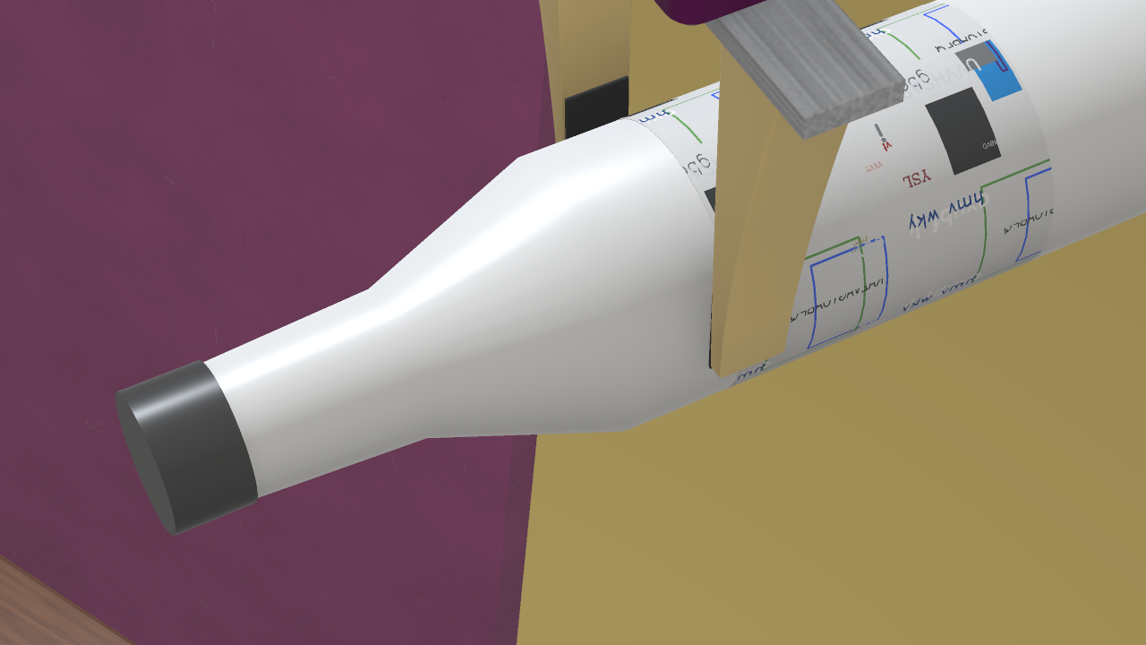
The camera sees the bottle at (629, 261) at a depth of 49 centimetres.
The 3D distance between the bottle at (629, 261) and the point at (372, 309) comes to 5 centimetres.
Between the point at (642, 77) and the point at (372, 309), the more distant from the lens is the point at (642, 77).
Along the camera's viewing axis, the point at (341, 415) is 48 centimetres out.
